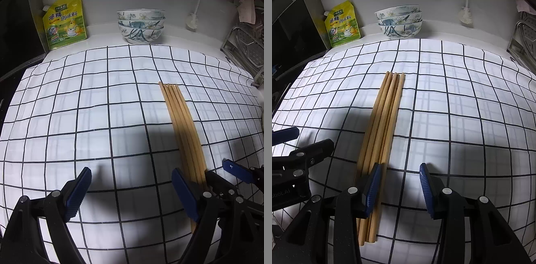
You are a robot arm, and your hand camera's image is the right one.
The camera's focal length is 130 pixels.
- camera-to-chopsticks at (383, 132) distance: 14.8 cm
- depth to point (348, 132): 15.3 cm
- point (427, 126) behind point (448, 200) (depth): 8.1 cm
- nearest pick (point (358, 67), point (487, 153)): point (487, 153)
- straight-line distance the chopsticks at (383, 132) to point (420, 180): 7.0 cm
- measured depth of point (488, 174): 11.4 cm
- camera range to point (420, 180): 12.1 cm
